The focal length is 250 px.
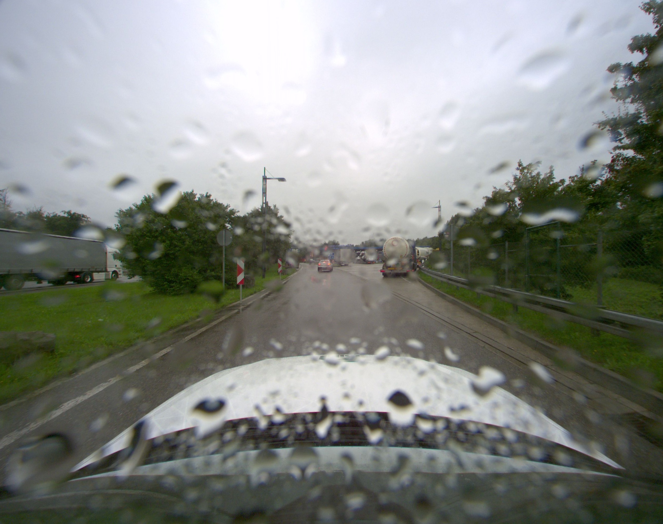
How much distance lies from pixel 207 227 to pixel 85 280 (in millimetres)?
20451

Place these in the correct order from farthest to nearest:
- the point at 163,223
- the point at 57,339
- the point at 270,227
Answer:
1. the point at 270,227
2. the point at 163,223
3. the point at 57,339

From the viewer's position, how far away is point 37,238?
18.2 meters

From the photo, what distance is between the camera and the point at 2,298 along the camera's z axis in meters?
11.6

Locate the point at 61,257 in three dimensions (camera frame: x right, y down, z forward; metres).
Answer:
(-22.33, -0.23, 20.13)

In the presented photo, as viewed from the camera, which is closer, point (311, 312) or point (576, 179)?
point (311, 312)

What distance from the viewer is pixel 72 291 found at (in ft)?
49.3

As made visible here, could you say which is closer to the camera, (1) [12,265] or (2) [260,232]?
(1) [12,265]

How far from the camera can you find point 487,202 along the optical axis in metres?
18.0

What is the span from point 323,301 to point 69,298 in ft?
47.2

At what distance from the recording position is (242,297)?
10.6 metres

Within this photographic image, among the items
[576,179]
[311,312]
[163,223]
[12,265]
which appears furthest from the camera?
[12,265]

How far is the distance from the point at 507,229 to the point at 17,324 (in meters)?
24.8

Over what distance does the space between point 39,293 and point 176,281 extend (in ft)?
28.9

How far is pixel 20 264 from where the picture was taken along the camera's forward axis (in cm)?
1718

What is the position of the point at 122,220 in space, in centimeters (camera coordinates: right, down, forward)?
(-995, -186, 1157)

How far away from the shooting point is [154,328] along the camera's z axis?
544 centimetres

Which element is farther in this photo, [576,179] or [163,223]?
[163,223]

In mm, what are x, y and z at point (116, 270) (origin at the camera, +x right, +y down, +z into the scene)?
(-23680, 1005, 26744)

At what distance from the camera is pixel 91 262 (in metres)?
23.2

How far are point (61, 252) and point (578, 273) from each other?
3802 centimetres

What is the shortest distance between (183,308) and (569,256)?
2359 cm

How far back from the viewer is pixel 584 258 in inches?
597
